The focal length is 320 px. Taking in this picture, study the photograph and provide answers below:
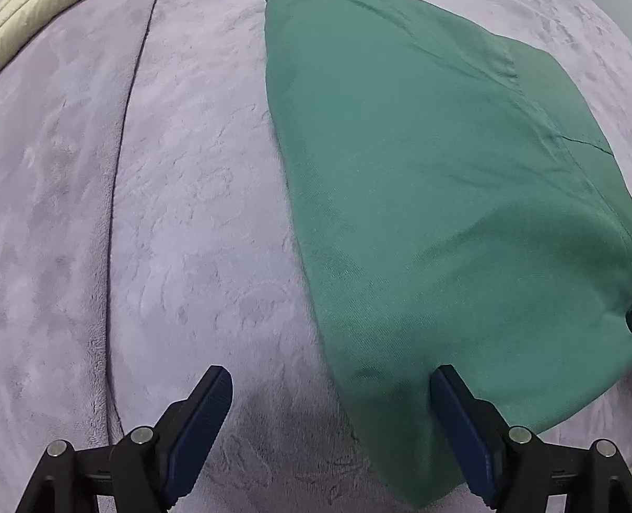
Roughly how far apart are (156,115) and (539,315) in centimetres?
28.2

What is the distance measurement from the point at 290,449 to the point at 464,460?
103 mm

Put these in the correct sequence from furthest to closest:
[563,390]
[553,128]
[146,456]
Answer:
[553,128] > [563,390] > [146,456]

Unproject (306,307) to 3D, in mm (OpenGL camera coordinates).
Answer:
(-5, -27, -170)

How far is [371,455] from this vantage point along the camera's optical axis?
0.113m

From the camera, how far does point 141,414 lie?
151 mm

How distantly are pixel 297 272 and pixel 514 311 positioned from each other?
11.2 cm

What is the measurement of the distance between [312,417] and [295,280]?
0.074 meters

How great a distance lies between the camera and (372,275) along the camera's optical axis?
0.123 m

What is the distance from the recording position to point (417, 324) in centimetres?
11.7

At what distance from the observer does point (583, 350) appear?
0.114 m

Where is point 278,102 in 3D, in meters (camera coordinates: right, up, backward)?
(-0.021, 0.084, -0.159)

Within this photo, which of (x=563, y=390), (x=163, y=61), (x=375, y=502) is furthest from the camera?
(x=163, y=61)

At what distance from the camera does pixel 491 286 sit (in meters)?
0.122

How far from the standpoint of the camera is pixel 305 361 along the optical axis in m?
0.161

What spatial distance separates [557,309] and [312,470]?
0.151 metres

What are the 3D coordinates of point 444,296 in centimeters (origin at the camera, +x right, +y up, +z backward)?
(5.1, -1.5, -11.9)

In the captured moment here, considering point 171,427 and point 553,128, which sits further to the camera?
point 553,128

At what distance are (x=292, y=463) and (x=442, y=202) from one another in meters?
0.150

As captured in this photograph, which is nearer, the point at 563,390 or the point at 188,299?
the point at 563,390

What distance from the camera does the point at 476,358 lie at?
11.5cm

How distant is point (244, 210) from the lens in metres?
0.186

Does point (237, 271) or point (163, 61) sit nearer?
point (237, 271)
